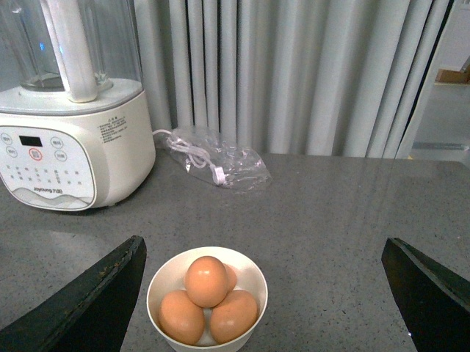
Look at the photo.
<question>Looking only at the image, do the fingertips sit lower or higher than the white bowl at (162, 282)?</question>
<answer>higher</answer>
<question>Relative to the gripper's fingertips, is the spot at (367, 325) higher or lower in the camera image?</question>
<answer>lower</answer>
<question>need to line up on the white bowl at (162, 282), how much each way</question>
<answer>left 0.085 m, down 0.176 m</answer>
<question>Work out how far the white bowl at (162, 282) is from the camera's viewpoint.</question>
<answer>0.305 m</answer>
